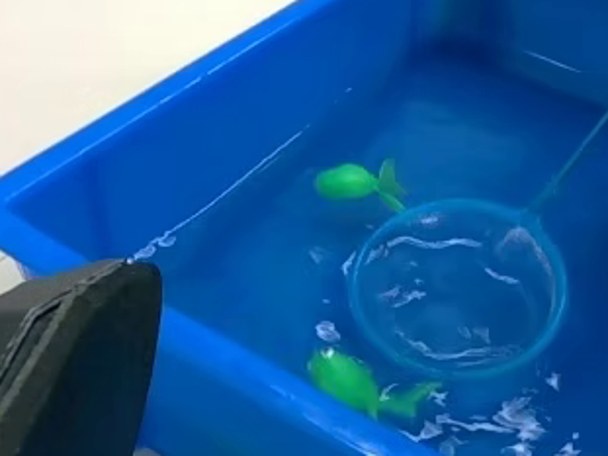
* **the point at (x=433, y=14) vs the point at (x=325, y=188) nearer:** The point at (x=325, y=188).
* **farther item, the point at (x=51, y=155) vs the point at (x=378, y=267):** The point at (x=378, y=267).
* **viewer distance to the point at (x=178, y=147):** 274 mm.
* **depth reading for the point at (x=290, y=273):** 287 mm.
* **lens-to-point at (x=266, y=226) distance:** 307 mm.
